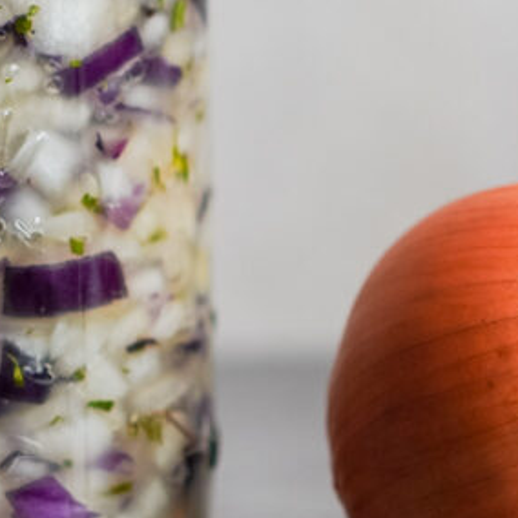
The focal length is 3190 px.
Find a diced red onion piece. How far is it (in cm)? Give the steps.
Position in the image: (62, 285)
Edges: (4, 292), (121, 276)
Apparent span = √((121 − 4)² + (292 − 276)²) = 118 px
Physical span ≈ 2.0 cm
Distance = focal length × physical span / apparent span = 3190 × 2.0 / 118 = 54.1 cm
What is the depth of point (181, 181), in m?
0.558
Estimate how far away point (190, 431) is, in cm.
56.8
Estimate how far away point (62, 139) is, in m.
0.537
